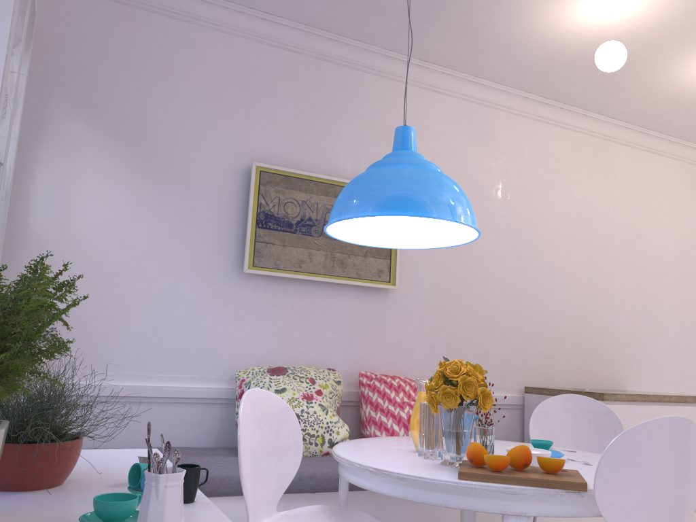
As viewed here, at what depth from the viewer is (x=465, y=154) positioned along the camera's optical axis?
4133 mm

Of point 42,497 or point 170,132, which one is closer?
point 42,497

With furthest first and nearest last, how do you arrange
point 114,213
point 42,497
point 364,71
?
point 364,71 → point 114,213 → point 42,497

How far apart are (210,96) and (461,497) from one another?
2.57m

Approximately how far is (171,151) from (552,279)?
276cm

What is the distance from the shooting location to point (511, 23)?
3.50m

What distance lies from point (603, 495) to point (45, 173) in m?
2.77

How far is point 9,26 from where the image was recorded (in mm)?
2113

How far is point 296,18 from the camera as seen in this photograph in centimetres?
357

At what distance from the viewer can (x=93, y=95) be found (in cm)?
312

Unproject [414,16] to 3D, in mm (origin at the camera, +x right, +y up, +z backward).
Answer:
(383, 1413, -3486)

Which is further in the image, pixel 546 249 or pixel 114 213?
pixel 546 249

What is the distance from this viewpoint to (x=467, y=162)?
414 cm

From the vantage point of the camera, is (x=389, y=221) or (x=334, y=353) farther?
(x=334, y=353)

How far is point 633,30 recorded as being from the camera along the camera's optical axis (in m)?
3.52

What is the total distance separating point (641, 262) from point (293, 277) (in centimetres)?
297

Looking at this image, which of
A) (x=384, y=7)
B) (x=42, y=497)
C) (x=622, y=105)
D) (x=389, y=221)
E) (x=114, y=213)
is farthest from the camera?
(x=622, y=105)

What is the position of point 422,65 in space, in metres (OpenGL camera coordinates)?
(0.49, 1.29, -3.99)

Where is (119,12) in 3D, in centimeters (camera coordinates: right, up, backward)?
(-122, 133, -323)

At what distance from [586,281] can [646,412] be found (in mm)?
1161

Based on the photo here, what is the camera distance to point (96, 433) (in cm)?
292

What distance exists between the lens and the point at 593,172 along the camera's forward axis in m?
4.67

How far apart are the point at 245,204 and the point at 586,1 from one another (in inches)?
85.2
